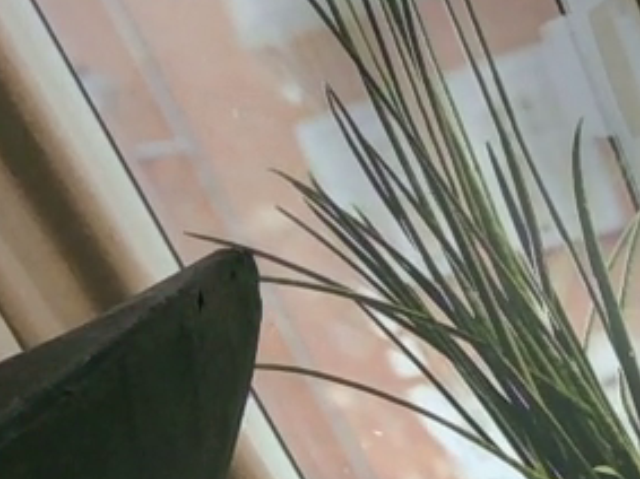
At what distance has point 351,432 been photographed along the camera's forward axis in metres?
0.229

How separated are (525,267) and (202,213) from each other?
6.9 cm

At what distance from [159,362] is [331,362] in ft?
0.351

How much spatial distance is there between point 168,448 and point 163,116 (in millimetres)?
100

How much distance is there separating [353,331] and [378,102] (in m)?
0.053

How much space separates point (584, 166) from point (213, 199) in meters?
0.078

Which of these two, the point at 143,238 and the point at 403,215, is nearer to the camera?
the point at 403,215

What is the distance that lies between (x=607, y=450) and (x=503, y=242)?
2.12 inches

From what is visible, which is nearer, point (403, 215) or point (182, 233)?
point (403, 215)

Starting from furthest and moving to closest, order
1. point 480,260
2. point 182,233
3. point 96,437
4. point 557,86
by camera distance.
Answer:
point 182,233 → point 480,260 → point 557,86 → point 96,437

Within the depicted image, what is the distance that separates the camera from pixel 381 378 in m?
0.220

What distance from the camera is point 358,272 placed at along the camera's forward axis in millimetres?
209

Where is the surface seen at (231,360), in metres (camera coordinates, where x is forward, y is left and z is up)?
(0.144, 0.011, -0.016)

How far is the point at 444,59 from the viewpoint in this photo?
181mm

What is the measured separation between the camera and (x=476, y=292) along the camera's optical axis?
0.202 meters

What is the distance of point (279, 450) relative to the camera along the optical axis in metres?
0.239

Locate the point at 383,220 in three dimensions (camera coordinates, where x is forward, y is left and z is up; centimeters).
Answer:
(20.1, -1.3, 0.4)

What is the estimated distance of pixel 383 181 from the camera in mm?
197

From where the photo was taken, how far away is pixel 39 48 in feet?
0.690

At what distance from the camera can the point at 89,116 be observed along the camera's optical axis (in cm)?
21.4

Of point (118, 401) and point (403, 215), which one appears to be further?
point (403, 215)

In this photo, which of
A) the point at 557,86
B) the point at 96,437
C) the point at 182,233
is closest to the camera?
the point at 96,437

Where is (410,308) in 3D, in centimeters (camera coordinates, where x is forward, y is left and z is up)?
(20.9, -1.9, -1.4)
